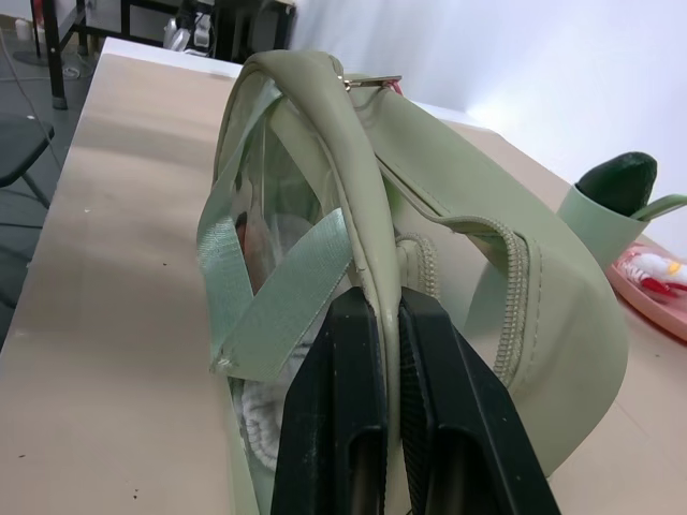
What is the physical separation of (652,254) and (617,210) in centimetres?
17.1

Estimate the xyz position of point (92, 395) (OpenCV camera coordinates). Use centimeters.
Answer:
(-12.0, 6.8, 20.7)

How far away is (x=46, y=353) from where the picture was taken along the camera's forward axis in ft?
0.72

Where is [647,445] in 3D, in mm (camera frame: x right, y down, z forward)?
(211, 129, 285)

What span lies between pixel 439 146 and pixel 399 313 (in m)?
0.08

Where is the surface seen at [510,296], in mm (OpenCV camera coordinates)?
(38, 9, 94)

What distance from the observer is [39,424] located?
0.619 feet

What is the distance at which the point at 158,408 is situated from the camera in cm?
21.0

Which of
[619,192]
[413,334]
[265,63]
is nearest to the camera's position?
[413,334]

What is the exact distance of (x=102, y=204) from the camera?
1.096 ft

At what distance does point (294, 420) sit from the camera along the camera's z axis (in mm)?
64

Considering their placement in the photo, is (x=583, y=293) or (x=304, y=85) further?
(x=304, y=85)

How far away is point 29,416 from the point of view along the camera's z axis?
190 millimetres

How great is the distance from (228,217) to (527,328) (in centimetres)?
15.8

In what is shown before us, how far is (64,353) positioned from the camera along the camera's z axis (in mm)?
221

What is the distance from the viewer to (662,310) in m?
0.41

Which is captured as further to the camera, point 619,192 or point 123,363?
point 619,192

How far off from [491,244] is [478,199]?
0.055 feet

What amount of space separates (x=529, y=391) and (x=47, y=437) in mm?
200

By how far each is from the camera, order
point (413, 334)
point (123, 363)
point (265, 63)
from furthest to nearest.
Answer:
point (123, 363), point (265, 63), point (413, 334)

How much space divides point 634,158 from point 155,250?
0.39m

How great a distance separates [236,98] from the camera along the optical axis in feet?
0.71

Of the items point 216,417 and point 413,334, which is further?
point 216,417
